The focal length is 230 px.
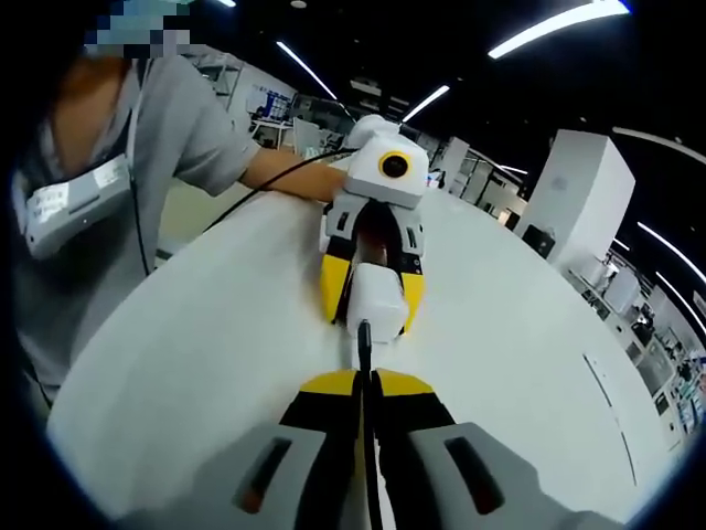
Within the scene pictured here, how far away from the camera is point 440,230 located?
1.705 ft

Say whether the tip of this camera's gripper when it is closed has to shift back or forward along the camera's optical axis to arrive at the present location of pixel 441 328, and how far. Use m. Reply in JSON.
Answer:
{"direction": "forward", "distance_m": 0.076}

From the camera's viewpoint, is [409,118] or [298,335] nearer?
[298,335]

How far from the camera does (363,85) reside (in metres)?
4.337

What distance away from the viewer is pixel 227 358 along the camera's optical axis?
0.349ft

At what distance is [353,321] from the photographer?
14.8 cm

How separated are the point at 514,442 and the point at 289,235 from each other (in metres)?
0.289

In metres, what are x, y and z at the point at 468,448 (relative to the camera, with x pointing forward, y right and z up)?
(0.048, 0.030, -0.052)

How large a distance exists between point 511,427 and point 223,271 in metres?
0.257

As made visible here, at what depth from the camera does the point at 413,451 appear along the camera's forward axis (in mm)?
51

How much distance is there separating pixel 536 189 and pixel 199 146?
3.791 meters

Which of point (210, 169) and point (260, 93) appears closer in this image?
point (210, 169)

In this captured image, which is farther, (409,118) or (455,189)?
(455,189)

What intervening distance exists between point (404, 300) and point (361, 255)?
11.6cm

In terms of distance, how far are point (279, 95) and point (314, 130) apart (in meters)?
5.393

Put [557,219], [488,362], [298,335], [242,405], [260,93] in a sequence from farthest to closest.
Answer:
[260,93], [557,219], [488,362], [298,335], [242,405]

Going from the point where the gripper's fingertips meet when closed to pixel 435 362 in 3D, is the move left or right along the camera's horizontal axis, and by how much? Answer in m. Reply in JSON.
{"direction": "right", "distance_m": 0.041}

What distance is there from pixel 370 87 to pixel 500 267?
5837mm

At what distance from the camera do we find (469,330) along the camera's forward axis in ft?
0.707

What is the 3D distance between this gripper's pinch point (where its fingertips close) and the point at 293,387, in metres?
0.054

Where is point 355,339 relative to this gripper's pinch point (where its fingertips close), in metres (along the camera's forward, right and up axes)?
(0.030, -0.019, 0.007)

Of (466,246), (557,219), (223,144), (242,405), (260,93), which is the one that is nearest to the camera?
(242,405)

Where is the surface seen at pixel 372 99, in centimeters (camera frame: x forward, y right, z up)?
(492.7, 15.9, 444.5)

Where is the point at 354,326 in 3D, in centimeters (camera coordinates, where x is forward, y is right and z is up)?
(14.8, -0.7, -3.6)

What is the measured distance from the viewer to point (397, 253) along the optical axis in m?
0.202

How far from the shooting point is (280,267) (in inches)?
7.64

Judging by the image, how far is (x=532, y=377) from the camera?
7.11 inches
